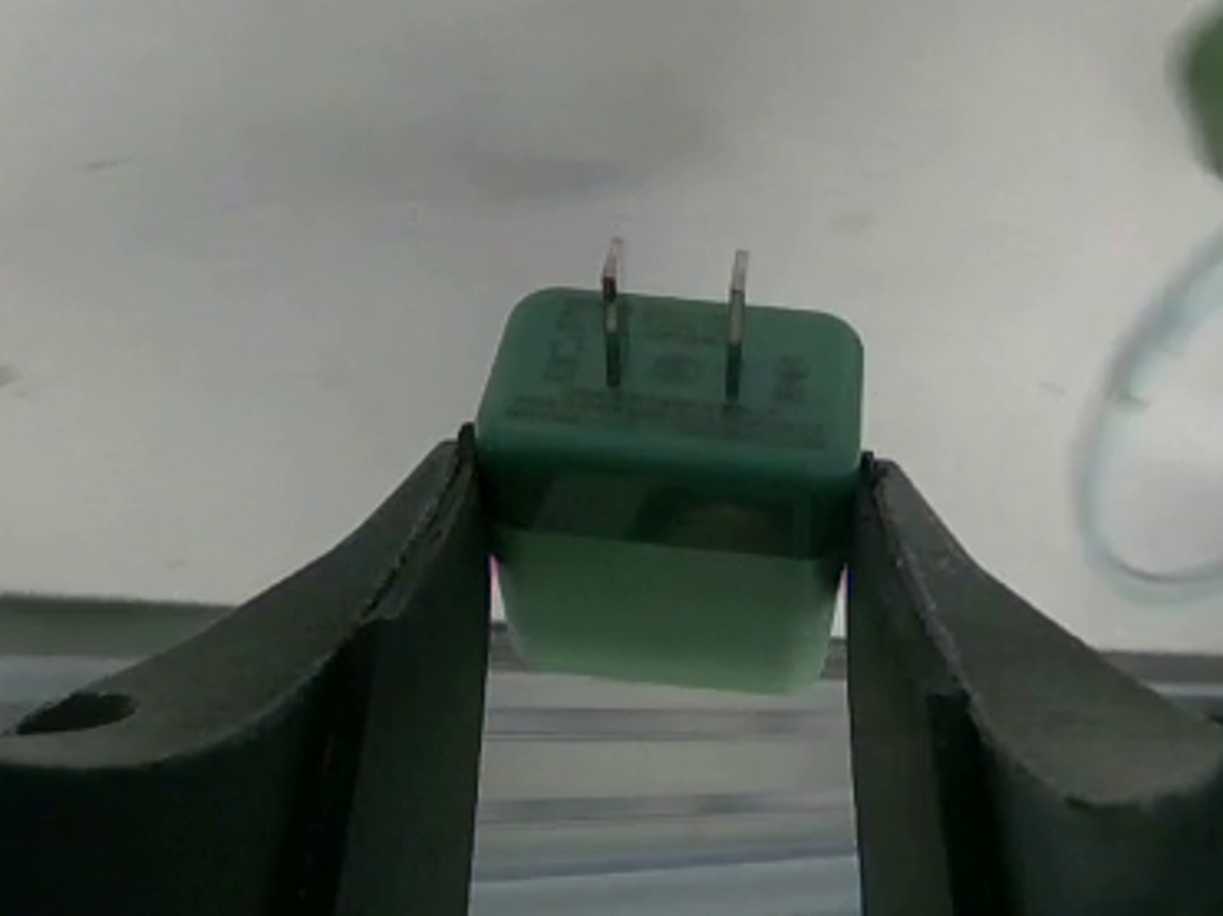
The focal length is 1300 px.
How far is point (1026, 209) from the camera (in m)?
0.292
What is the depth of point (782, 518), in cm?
14.1
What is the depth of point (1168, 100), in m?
0.294
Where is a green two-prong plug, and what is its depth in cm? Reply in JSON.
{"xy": [670, 469], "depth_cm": 13.9}
